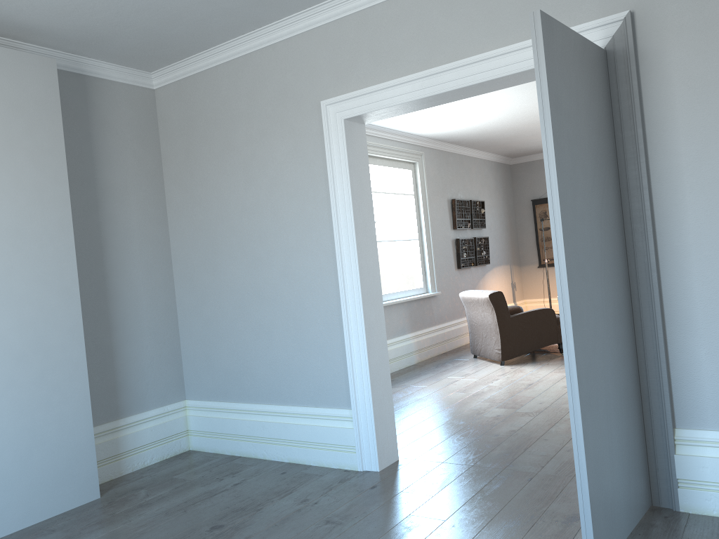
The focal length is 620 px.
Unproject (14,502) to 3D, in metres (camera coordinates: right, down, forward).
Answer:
(-1.81, 1.25, 3.27)

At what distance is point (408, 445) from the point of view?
409 cm

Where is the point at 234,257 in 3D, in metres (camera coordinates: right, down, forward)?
(-0.84, -0.05, 4.22)

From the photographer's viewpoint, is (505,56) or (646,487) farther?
(505,56)

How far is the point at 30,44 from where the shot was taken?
3750 mm

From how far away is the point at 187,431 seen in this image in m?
4.52

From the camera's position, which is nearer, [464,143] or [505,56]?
[505,56]

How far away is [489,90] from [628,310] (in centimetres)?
135

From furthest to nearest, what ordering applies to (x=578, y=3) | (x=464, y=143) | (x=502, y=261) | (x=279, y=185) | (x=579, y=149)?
(x=502, y=261) > (x=464, y=143) > (x=279, y=185) > (x=578, y=3) > (x=579, y=149)

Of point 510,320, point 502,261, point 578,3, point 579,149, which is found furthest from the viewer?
point 502,261

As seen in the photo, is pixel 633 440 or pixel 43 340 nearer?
pixel 633 440

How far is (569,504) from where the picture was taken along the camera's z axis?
291cm

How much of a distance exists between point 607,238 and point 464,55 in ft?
4.04

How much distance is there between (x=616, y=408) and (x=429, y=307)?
522 cm

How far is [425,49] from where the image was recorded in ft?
10.9

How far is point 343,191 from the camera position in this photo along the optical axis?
366 centimetres

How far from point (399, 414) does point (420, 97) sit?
263cm

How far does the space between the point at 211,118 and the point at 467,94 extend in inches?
72.5

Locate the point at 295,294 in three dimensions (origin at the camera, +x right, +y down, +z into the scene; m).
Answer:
(-0.41, 0.18, 3.93)

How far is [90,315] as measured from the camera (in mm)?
4016

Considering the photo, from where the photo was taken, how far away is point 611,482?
244cm

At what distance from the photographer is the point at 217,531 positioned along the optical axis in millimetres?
3004

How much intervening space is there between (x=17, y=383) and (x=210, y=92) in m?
2.19
